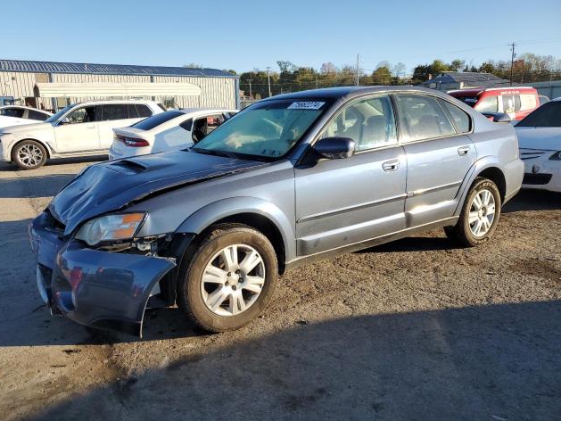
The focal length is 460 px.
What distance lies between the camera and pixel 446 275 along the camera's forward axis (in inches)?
164

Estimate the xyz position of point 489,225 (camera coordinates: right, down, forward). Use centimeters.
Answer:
(227, 16, 497)

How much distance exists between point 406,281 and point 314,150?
4.87ft

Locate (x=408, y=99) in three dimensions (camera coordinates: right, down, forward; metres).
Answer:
(1.21, -1.05, 4.31)

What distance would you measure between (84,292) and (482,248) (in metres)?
3.96

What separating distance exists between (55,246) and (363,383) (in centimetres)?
213

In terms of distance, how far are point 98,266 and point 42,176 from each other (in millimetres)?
9151

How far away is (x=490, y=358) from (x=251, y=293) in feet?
5.27

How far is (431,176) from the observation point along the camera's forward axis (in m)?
4.22

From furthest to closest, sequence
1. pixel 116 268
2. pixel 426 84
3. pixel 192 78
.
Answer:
pixel 426 84
pixel 192 78
pixel 116 268

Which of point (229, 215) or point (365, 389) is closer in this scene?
point (365, 389)

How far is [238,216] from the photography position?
3.22 meters

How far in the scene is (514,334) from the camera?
10.2ft

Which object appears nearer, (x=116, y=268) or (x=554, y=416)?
(x=554, y=416)

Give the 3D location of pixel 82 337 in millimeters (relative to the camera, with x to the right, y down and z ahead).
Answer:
(-1388, 891, 3199)

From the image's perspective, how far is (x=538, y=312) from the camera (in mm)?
3426

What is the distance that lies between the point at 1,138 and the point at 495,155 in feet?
36.6

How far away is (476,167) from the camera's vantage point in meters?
4.58

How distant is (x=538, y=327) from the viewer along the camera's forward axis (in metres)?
3.20

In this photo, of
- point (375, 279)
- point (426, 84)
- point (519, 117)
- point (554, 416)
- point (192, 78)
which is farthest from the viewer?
point (426, 84)

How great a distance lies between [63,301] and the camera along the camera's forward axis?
112 inches

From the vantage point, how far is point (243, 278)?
321cm

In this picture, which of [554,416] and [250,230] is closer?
[554,416]
